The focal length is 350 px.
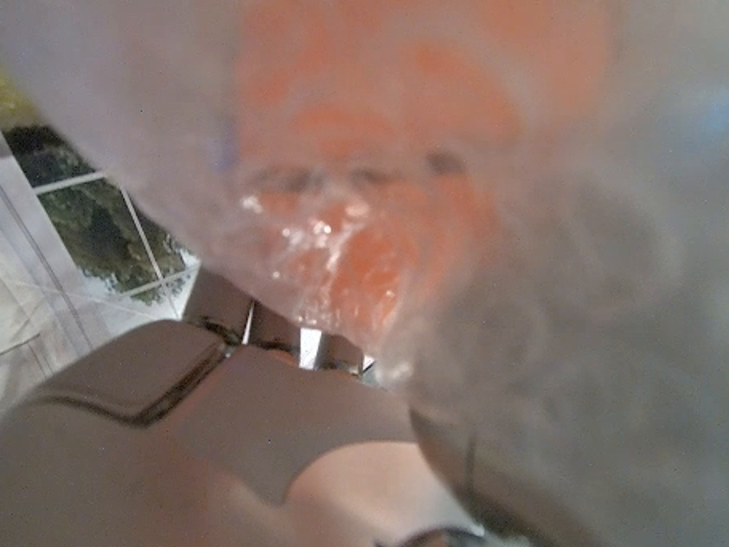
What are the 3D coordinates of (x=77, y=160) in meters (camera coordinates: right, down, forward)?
(-0.304, -0.110, 0.373)

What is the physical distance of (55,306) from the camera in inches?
15.66

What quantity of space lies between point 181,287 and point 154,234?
0.070 metres

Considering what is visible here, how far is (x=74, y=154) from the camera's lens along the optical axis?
14.56 inches

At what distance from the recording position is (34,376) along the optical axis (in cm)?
40.2

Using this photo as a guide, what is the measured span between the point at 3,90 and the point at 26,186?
0.081m

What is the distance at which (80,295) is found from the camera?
40.8cm

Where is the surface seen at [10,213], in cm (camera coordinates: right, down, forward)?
(-35.8, -5.6, 35.2)

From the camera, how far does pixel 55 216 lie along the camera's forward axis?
14.77 inches

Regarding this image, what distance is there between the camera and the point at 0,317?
37.2 cm

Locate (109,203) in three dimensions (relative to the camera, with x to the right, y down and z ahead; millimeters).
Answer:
(-291, -73, 401)

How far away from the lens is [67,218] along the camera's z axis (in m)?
0.383

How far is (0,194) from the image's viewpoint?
13.51 inches

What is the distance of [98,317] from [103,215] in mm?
116

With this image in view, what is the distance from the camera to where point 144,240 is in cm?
42.8
